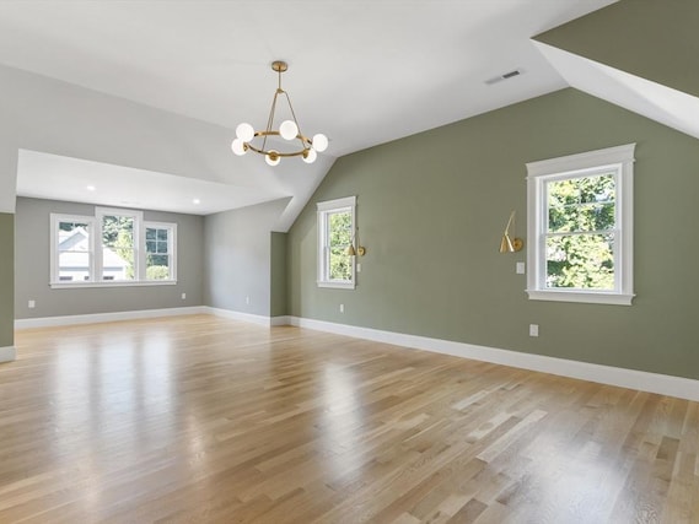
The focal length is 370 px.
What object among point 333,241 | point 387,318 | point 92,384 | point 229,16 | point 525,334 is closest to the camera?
point 229,16

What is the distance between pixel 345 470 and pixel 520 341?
10.3 feet

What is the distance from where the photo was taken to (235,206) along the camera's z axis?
8.18 metres

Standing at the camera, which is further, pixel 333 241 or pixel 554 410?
pixel 333 241

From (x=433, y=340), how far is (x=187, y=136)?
439 centimetres

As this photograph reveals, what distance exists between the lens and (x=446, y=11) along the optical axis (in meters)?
2.92

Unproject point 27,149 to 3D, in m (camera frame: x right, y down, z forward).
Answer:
(-3.55, -1.24, 3.95)

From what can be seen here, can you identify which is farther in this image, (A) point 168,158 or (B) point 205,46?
(A) point 168,158

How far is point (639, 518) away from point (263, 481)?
190 cm

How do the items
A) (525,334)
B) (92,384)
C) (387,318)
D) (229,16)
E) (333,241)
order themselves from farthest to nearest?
(333,241) → (387,318) → (525,334) → (92,384) → (229,16)

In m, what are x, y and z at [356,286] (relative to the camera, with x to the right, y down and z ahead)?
(0.12, 0.43, 6.48)

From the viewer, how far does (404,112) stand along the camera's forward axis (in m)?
4.85

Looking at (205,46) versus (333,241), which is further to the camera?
(333,241)

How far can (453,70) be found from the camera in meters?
3.82

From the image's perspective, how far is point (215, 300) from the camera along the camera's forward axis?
29.9 feet

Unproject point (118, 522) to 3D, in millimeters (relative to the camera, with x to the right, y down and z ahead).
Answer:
(-1081, 1217, 1696)

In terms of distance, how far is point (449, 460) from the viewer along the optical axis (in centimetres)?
236

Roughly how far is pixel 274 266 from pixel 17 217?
4871 mm

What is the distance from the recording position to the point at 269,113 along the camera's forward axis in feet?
15.4

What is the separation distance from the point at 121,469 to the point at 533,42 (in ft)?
14.6

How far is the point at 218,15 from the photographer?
2.86 meters

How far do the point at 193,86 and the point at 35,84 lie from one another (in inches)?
60.4

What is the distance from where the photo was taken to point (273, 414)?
3.03 m
